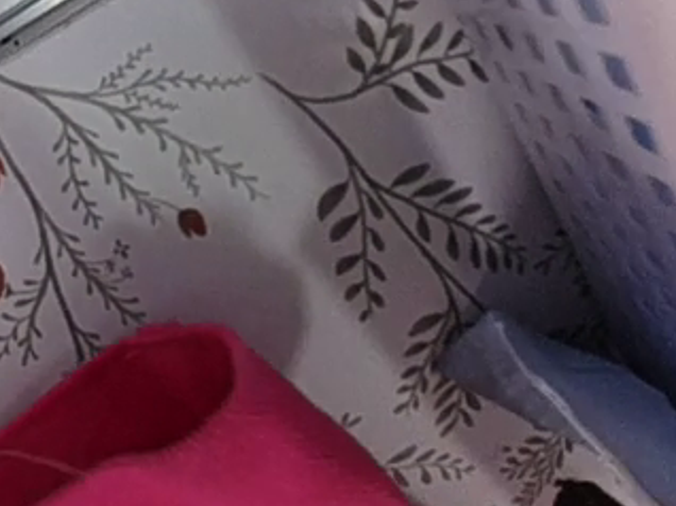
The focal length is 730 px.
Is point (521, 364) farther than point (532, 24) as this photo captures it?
Yes

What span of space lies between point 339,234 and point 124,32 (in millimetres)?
66

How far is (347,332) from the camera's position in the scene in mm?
174

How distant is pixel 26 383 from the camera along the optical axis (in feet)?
0.483

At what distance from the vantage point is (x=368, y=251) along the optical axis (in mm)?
171

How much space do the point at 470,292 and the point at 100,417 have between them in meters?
0.096

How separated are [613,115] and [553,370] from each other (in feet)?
0.201

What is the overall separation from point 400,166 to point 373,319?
37mm

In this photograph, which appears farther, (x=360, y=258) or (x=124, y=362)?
(x=360, y=258)

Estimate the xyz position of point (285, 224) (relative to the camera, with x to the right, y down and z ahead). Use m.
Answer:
(-0.012, -0.006, 0.162)

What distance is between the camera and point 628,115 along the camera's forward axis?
0.097 metres

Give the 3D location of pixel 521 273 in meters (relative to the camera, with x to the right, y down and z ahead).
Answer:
(0.049, 0.006, 0.191)

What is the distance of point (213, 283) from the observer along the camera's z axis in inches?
6.23

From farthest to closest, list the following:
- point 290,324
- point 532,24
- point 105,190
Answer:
1. point 290,324
2. point 105,190
3. point 532,24

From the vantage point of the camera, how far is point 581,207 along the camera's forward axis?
15.1 cm

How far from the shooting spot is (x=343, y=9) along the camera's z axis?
15.5 cm

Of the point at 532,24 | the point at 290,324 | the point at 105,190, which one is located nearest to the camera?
the point at 532,24

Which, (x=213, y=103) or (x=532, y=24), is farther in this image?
(x=213, y=103)

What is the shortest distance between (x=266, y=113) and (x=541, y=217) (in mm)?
81

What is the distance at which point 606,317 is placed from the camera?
0.630ft

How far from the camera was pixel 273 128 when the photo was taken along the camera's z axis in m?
0.155

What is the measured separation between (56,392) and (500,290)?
0.372ft

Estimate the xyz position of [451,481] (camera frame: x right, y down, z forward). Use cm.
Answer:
(3.3, 6.5, 20.0)
